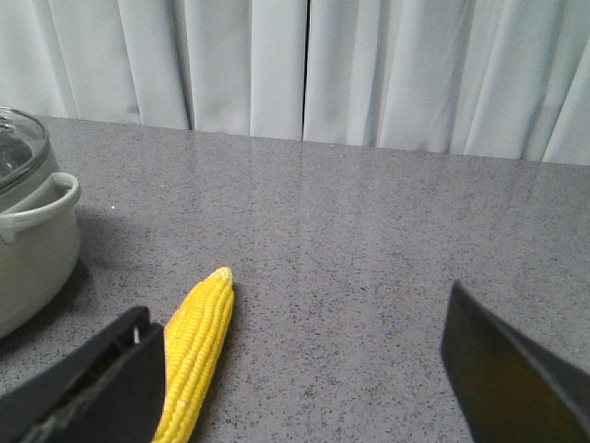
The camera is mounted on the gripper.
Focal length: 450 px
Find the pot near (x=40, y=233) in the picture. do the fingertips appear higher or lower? lower
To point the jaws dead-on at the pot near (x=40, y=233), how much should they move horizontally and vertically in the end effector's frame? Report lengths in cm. left by 21.0, then down by 7.7
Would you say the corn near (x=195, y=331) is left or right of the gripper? left
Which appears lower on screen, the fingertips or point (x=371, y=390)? point (x=371, y=390)
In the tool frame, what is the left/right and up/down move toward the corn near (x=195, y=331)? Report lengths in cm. left by 7.7, then down by 13.6
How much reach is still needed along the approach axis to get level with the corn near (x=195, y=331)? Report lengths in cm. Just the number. 19.2
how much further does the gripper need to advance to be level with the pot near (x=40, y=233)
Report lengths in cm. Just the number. 24.3
